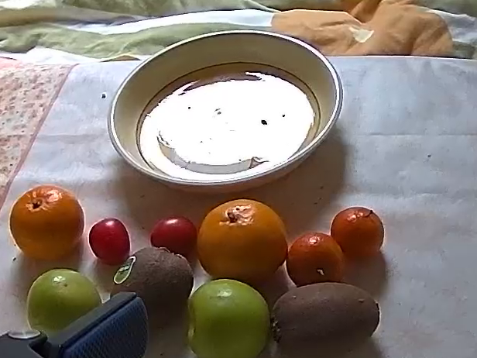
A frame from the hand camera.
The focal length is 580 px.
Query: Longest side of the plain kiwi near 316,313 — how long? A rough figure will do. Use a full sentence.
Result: Taking its longest dimension, the plain kiwi near 316,313 measures about 7 cm.
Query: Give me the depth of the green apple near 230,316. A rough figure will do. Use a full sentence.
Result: The distance between the lens and the green apple near 230,316 is 33 cm.
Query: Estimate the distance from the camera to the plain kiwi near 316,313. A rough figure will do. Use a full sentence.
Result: The distance from the camera to the plain kiwi near 316,313 is 34 cm.
